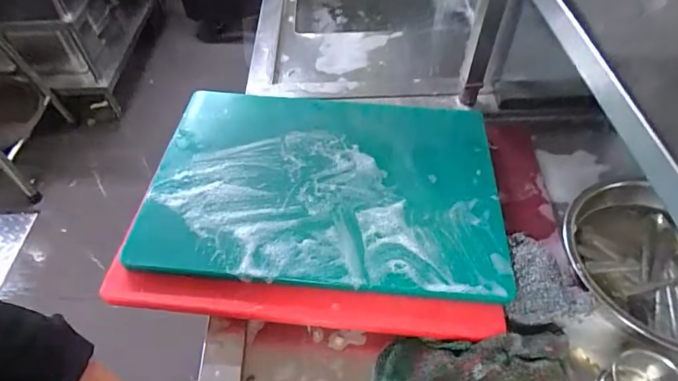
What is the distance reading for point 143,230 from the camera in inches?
22.24

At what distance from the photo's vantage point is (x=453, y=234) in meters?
0.583

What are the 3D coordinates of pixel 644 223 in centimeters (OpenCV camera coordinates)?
(44.1, 4.8, 63.1)

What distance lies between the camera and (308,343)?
0.556m

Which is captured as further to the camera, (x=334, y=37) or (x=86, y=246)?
(x=86, y=246)

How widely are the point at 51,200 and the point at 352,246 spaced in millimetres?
1978

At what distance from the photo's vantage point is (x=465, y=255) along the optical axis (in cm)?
56.4

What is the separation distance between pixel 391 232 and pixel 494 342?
182 mm

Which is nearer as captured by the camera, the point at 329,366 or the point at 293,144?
the point at 329,366

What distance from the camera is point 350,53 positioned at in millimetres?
981

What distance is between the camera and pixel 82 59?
1.904 metres

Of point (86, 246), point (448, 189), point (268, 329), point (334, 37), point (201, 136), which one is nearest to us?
point (268, 329)

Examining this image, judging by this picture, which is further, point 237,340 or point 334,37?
point 334,37

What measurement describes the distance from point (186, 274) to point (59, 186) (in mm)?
1846

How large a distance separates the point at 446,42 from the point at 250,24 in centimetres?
182.1

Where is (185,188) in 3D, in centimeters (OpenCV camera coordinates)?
(-22.3, -0.3, 61.7)

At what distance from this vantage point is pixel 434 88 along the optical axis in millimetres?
872

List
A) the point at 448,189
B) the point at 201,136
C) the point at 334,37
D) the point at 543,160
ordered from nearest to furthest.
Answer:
the point at 448,189
the point at 201,136
the point at 543,160
the point at 334,37

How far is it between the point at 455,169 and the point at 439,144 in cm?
5.6

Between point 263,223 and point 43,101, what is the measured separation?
1784 mm

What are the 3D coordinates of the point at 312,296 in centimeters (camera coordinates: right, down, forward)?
(-3.4, 13.2, 53.5)

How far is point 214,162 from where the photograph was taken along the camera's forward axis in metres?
0.649

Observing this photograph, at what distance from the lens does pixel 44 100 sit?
1850 mm
